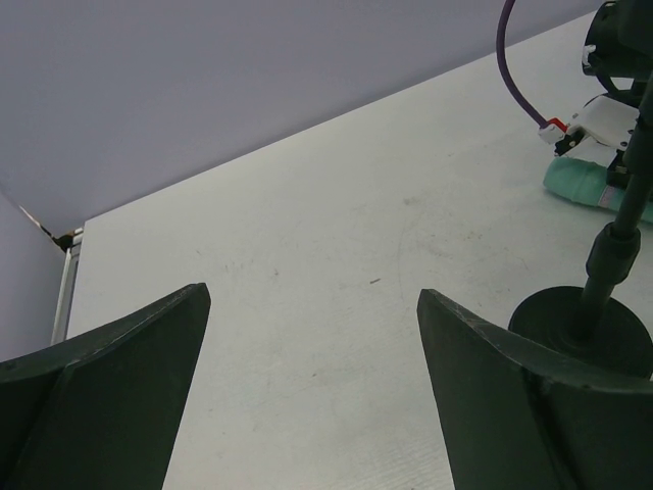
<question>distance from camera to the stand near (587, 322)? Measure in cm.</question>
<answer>31.6cm.</answer>
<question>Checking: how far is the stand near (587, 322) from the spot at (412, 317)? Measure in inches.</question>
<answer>6.0in.</answer>
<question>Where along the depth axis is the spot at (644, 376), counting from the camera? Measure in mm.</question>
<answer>315mm.</answer>
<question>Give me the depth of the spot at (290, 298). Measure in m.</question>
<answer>0.466m.</answer>
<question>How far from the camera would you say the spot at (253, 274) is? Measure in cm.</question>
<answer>50.6cm.</answer>
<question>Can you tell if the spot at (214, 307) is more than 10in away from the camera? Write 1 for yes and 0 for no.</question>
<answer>1</answer>
